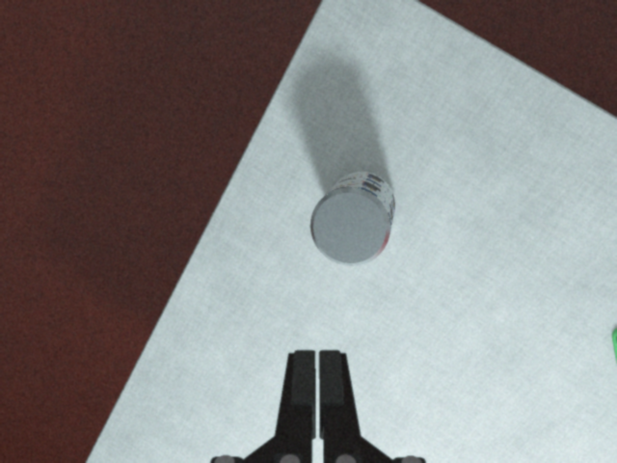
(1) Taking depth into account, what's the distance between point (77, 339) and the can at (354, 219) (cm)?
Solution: Just about 133.4 centimeters.
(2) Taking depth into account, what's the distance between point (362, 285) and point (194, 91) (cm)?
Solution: Just about 84.0 centimeters.
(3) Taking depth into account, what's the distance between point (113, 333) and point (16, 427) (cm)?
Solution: Just about 56.4 centimeters.
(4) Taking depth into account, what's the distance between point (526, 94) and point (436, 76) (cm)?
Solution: Just about 9.0 centimeters.
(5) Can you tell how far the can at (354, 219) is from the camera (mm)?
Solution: Around 440 millimeters.
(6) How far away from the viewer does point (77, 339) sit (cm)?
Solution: Close to 149.3 centimeters.
